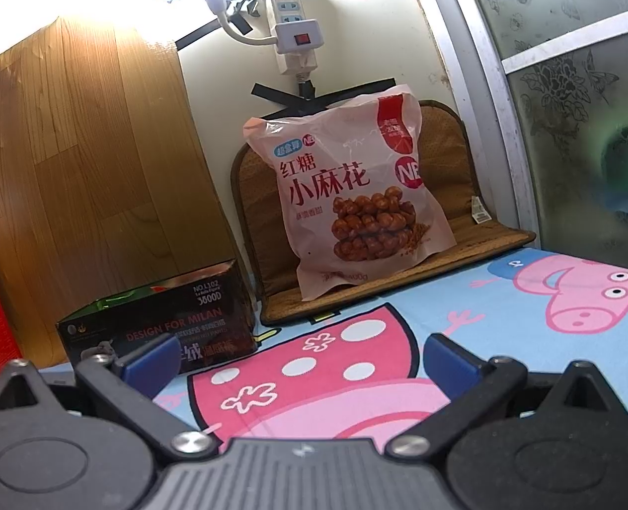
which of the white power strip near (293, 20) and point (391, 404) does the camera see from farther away the white power strip near (293, 20)
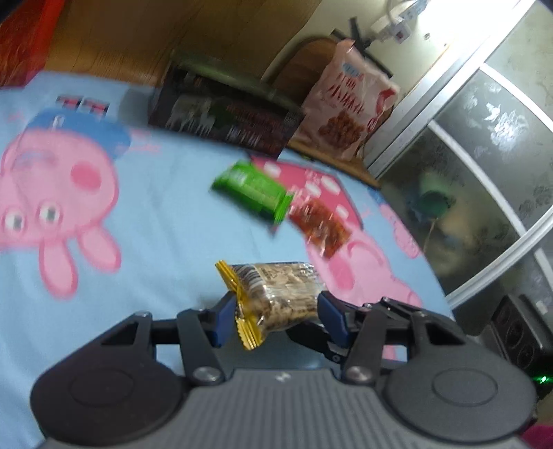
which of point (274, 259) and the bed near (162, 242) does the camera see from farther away point (274, 259)
